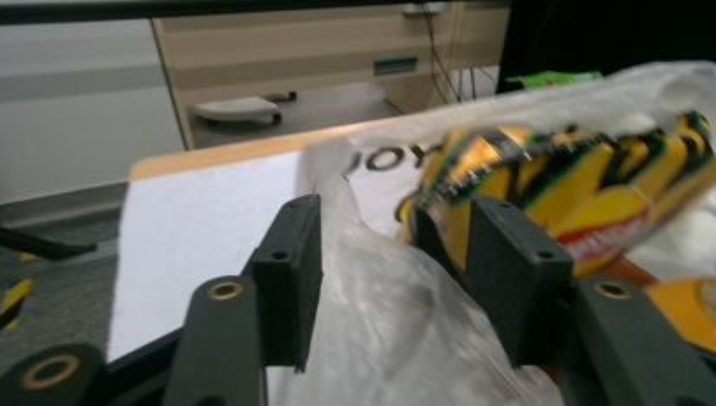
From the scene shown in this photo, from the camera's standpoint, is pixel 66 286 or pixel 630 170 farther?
pixel 66 286

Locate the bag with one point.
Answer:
[380, 316]

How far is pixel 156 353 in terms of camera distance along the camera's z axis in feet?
0.206

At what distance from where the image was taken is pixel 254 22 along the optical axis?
1.309 meters

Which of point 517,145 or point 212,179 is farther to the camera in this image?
point 212,179

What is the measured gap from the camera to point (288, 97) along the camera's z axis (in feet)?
7.149

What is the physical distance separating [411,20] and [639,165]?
153.1 centimetres

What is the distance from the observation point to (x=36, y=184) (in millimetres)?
1250

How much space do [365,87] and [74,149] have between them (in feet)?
5.160

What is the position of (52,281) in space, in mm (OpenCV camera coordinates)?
(-873, 224, 1080)

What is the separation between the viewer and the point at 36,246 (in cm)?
108.2

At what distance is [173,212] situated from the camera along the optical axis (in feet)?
1.304

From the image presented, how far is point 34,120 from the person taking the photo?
115.8 cm

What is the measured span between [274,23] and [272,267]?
144.5 centimetres

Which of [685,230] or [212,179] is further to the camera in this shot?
[212,179]

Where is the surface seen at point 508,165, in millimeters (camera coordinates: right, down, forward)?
(54, -14, 138)

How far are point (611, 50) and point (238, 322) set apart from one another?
1504 mm

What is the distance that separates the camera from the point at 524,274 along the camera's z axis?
0.242 feet
